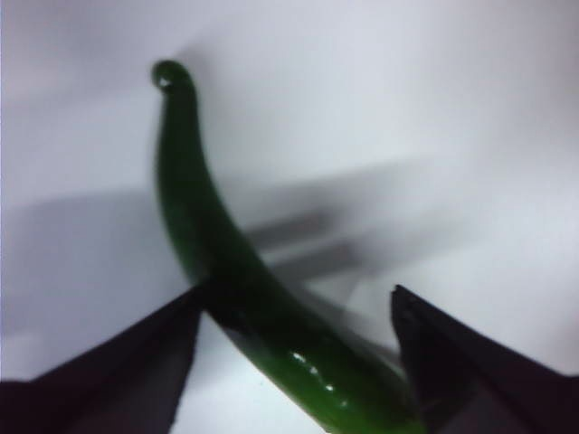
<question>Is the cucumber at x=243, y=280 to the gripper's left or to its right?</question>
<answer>I'm going with left.</answer>
